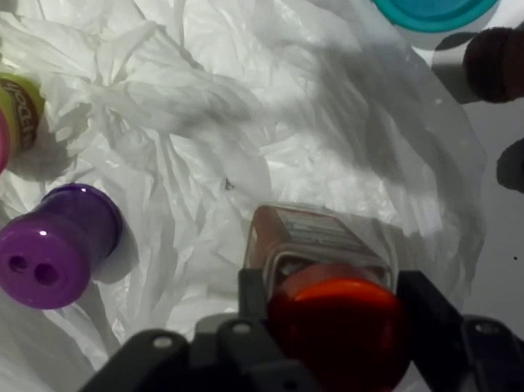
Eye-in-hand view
whats closer to the camera the purple shaker or the red cap @ (338, 319)
(a) the purple shaker (b) the red cap
Answer: (b) the red cap
How far apart, point to point, are the red cap @ (338, 319) and the purple shaker @ (54, 244)?
(a) 91 mm (b) 134 mm
Answer: (b) 134 mm
For a 25 mm opening, is the purple shaker narrow enough?
(a) No (b) Yes
Answer: (a) No
Sanity check: how long is the purple shaker really?
(a) 131 mm (b) 35 mm (c) 18 mm (d) 68 mm
Answer: (d) 68 mm
